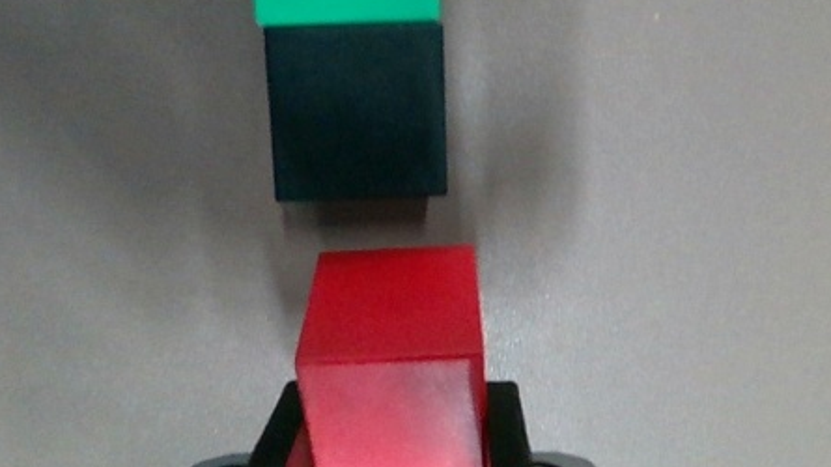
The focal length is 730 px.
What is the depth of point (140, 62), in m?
0.17
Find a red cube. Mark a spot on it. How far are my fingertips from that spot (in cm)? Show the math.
Where the fingertips would meet: at (401, 419), depth ≈ 16.4 cm
Red cube: at (389, 357), depth ≈ 12.6 cm
Forward = object depth - fingertip depth = 12.6 - 16.4 = -3.8 cm
Right of the fingertips ≈ 0.0 cm
Down from the fingertips ≈ -2.5 cm
Distance = sqrt(forward^2 + right^2 + down^2) = sqrt((-3.8)^2 + 0.0^2 + (-2.5)^2) = 4.5 cm
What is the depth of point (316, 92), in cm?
13.2
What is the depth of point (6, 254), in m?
0.17
